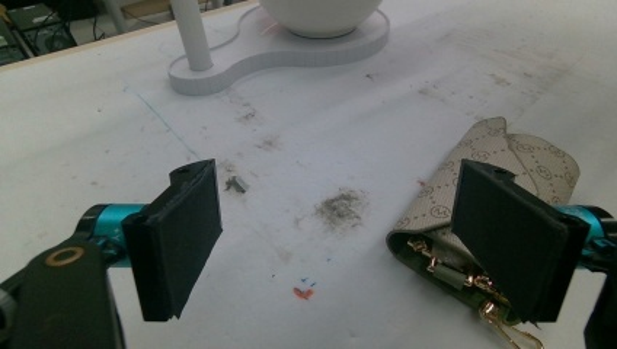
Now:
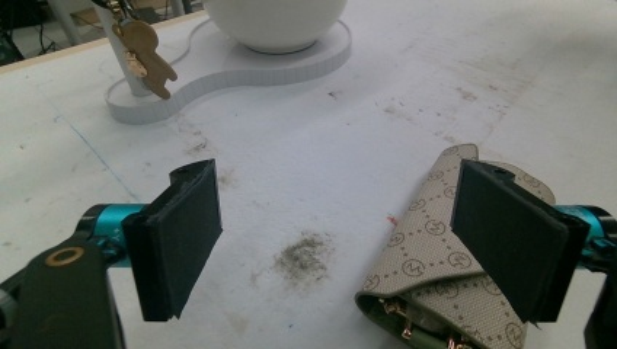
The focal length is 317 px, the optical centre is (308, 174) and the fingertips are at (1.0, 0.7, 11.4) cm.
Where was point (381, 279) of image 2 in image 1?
[412, 220]
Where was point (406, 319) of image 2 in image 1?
[431, 257]
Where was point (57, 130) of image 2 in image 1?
[126, 98]
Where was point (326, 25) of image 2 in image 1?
[366, 14]
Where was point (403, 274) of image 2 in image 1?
[431, 216]
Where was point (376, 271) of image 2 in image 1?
[406, 215]
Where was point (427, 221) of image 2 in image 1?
[454, 178]
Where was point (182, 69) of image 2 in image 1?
[233, 49]
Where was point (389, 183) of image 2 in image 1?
[420, 153]
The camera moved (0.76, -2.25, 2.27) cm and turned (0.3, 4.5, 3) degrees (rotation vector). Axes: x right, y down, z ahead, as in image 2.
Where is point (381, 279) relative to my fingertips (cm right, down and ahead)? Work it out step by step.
Same point in image 1: (412, 220)
Lens distortion: small
With the camera's turn undone = (412, 220) rotated by (-0.3, -4.5, -3) degrees = (387, 216)
Shift in y = 216 - 279 = -63 px
Pixels from centre = 216 - 174 = 42 px
Depth = (focal length * move down - pixels from centre * move ahead) / shift = (317 * (-2.25) - 42 * 2.27) / (-63) = (-713.25 - 95.34) / (-63) = -808.59 / (-63) = 12.8 cm
Right of the camera = (x - centre x) * depth / focal length = (381 - 308) * 12.8 / 317 = 2.9 cm
Down from the camera = (y - centre y) * depth / focal length = (279 - 174) * 12.8 / 317 = 4.2 cm
Offset = (right, down, depth) - fingertips = (2.9, 4.2, 12.8) - (1.0, 0.7, 11.4) = (1.9, 3.5, 1.4) cm
Between the fingers? no
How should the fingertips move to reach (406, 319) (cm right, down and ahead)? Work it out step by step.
Same point in image 1: (431, 257)
Lens distortion: small
With the camera's turn undone = (431, 257) rotated by (-0.3, -4.5, -3) degrees = (407, 251)
Shift in y = 251 - 319 = -68 px
Pixels from centre = 251 - 174 = 77 px
Depth = (focal length * move down - pixels from centre * move ahead) / shift = (317 * (-2.25) - 77 * 2.27) / (-68) = (-713.25 - 174.79) / (-68) = -888.04 / (-68) = 13.1 cm
Right of the camera = (x - centre x) * depth / focal length = (406 - 308) * 13.1 / 317 = 4.0 cm
Down from the camera = (y - centre y) * depth / focal length = (319 - 174) * 13.1 / 317 = 6.0 cm
Offset = (right, down, depth) - fingertips = (4.0, 6.0, 13.1) - (1.0, 0.7, 11.4) = (3.0, 5.3, 1.7) cm
Between the fingers? no
